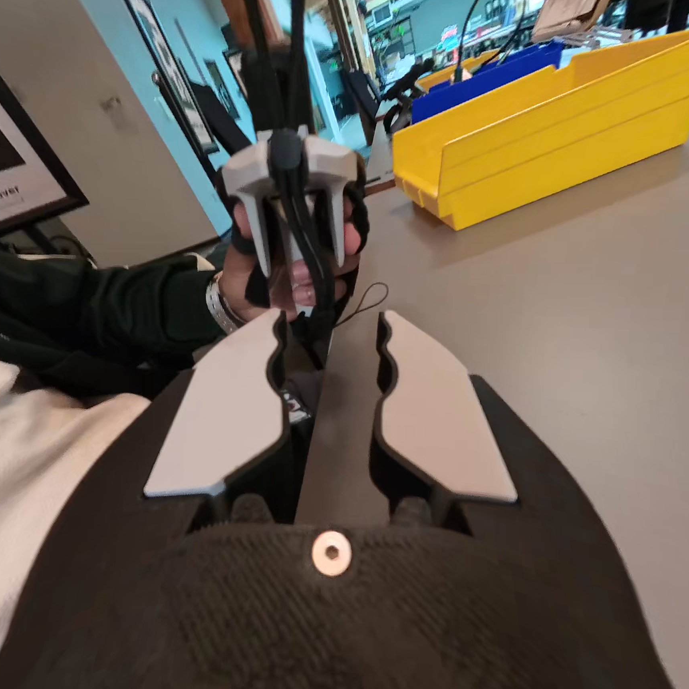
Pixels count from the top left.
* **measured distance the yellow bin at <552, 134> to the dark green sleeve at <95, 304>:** 0.52m
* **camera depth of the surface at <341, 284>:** 0.23m
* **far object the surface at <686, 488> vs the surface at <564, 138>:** the surface at <564, 138>
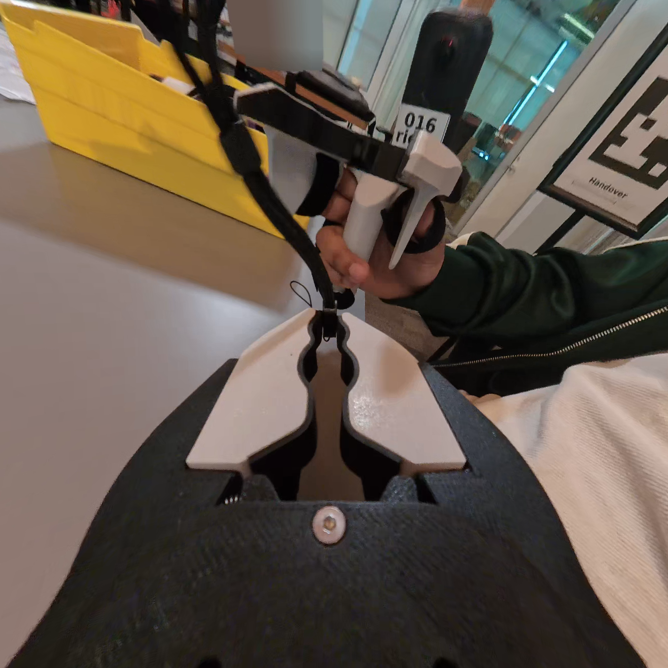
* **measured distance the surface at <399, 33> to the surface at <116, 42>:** 6.46m
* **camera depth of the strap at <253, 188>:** 0.09m
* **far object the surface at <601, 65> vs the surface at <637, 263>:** the surface at <601, 65>
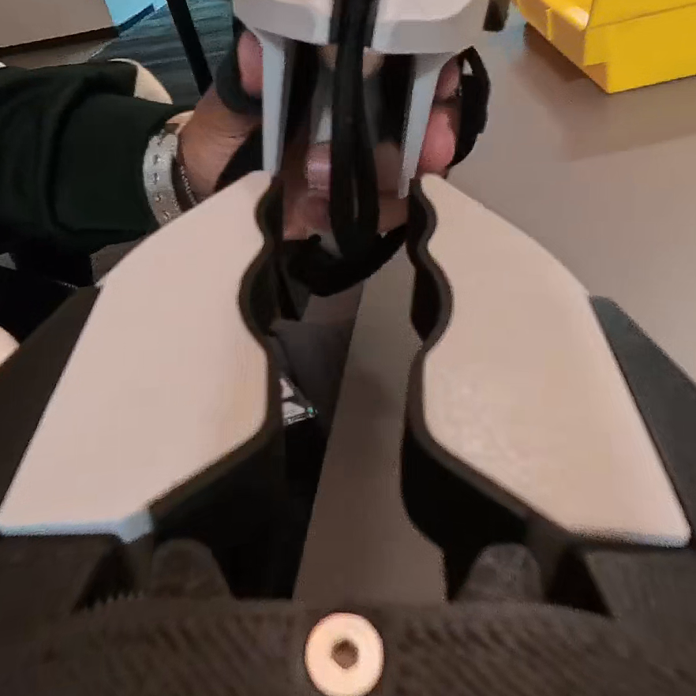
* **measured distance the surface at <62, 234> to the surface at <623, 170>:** 0.31m
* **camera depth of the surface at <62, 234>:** 0.35m
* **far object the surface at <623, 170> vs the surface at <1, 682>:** the surface at <623, 170>
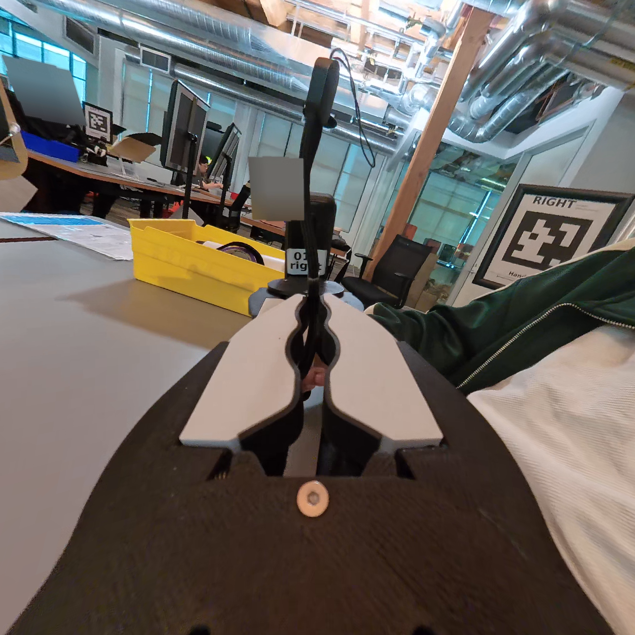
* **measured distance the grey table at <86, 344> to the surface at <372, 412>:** 0.35m
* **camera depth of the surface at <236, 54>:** 4.39m
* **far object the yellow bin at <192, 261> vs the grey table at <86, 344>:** the yellow bin
